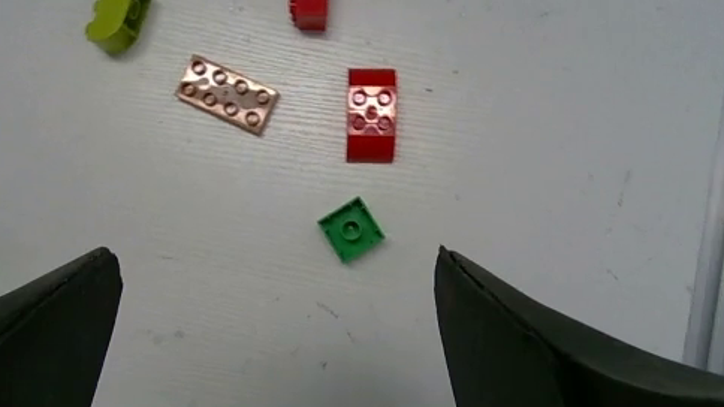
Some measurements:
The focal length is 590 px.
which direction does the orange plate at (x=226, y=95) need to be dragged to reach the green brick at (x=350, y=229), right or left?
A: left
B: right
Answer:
B
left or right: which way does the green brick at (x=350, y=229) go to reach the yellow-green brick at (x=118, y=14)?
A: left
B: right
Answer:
A
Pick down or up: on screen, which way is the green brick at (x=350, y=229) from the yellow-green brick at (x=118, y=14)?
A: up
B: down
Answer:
B
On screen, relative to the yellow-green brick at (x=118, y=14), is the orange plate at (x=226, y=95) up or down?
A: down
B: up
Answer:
A
